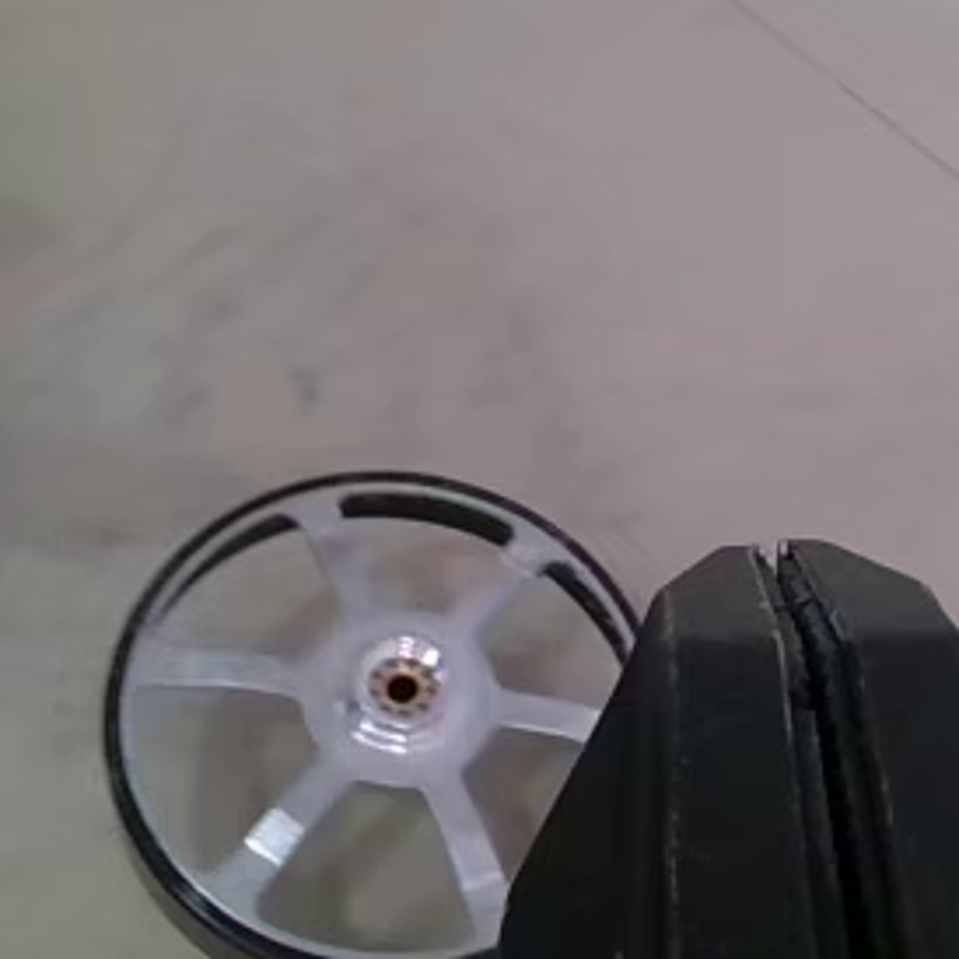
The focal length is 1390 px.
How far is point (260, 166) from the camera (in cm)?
36.9
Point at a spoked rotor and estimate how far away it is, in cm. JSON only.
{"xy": [355, 855], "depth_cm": 21.2}
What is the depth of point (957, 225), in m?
0.355
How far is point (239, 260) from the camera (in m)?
0.335
